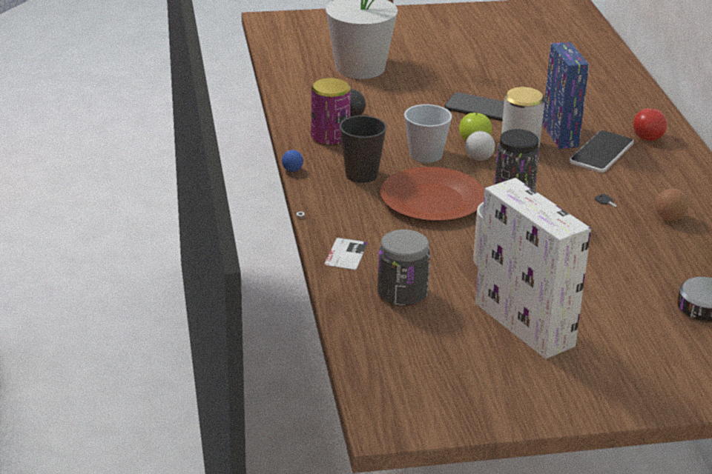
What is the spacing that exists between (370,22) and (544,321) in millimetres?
966

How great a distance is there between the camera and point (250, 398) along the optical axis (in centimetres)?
307.5

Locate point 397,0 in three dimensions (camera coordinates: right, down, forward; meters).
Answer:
(0.148, -0.853, 5.009)

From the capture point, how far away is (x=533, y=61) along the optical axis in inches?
117.71

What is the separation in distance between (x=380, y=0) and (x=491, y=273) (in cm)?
95.5

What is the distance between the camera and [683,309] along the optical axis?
2194 mm

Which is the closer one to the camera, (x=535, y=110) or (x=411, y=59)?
(x=535, y=110)

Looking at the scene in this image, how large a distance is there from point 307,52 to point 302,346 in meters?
0.695

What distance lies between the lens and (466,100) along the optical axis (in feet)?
9.202

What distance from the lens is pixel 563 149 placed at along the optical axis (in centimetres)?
265.6

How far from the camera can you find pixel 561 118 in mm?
2625

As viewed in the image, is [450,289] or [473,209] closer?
[450,289]

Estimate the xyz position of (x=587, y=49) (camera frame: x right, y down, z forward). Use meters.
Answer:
(0.506, -0.412, 3.048)

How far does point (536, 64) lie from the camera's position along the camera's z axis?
2974mm

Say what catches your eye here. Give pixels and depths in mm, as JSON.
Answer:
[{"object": "box", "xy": [532, 266], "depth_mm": 2055}, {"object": "key", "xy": [604, 200], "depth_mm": 2489}]

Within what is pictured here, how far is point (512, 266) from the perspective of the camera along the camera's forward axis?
2097 millimetres

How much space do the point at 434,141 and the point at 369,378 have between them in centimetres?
66.3

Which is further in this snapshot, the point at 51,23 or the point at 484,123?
the point at 51,23
